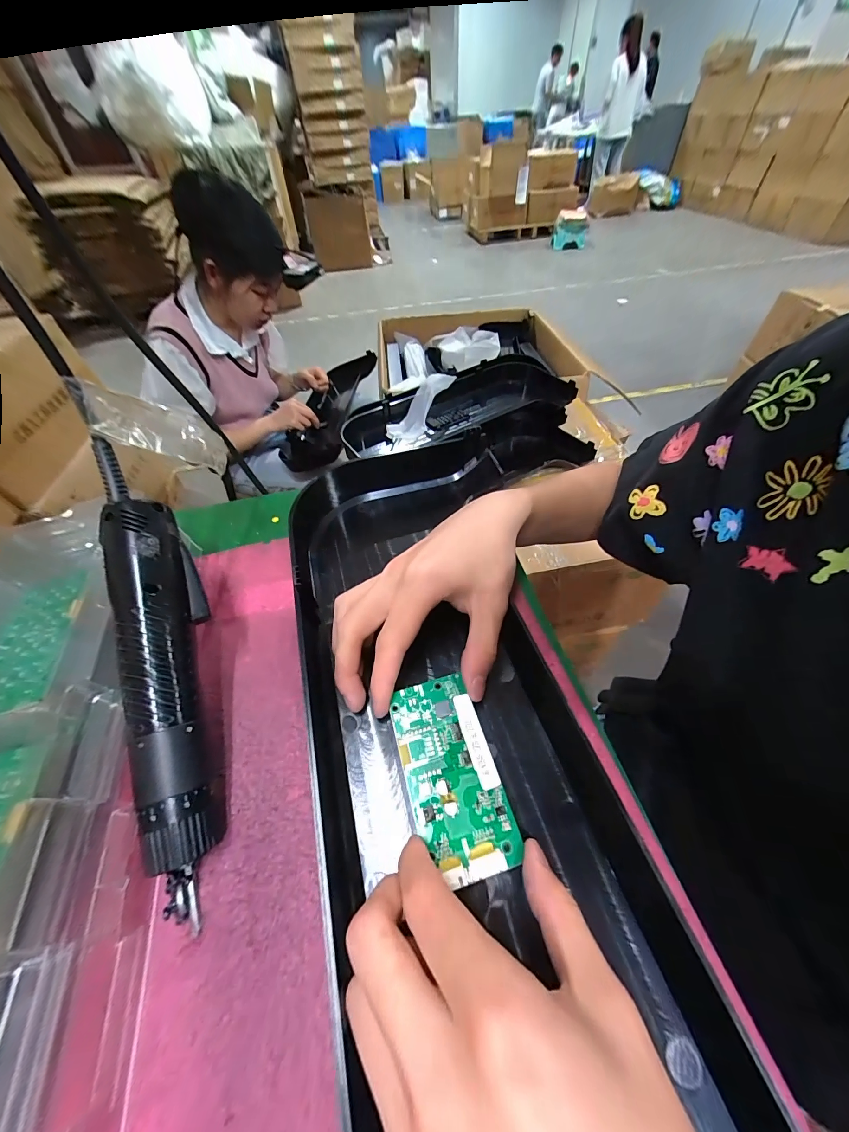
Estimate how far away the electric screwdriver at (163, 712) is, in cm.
19.8
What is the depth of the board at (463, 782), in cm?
19.6
